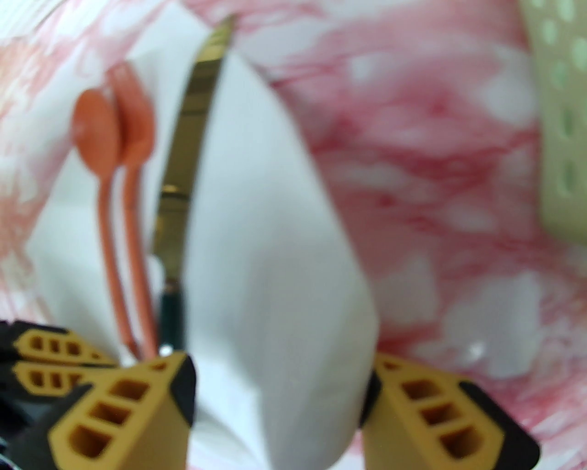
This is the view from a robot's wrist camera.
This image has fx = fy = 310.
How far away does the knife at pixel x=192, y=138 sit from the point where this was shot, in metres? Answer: Around 0.110m
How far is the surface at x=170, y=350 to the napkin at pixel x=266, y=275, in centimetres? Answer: Around 5.7cm
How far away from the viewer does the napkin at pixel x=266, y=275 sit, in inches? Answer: Around 4.0in
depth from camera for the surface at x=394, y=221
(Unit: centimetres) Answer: Around 8.9cm
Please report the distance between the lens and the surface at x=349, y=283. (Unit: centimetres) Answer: Around 9.1cm
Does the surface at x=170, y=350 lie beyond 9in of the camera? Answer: No
